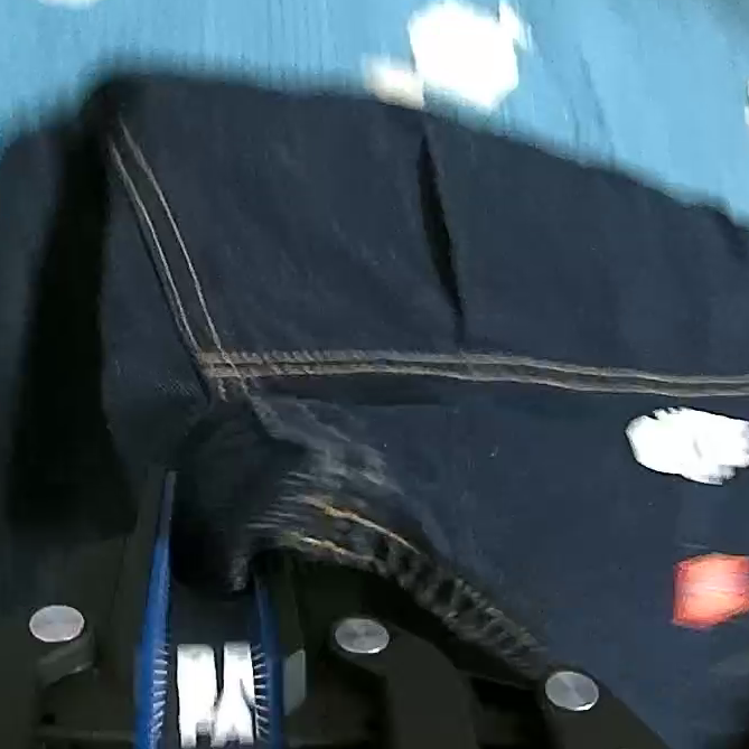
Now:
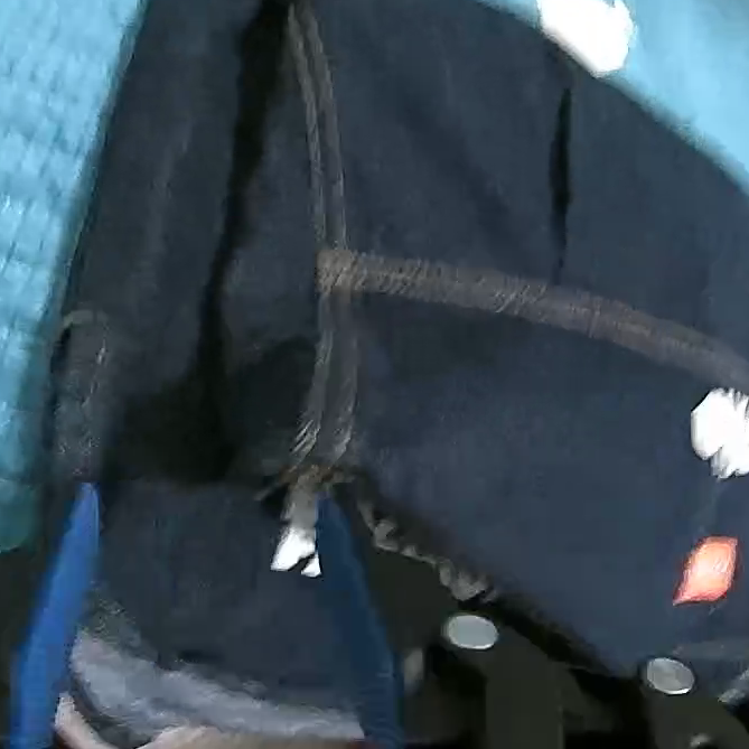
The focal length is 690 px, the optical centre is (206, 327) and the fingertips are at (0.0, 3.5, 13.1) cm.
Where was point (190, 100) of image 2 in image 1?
[27, 302]
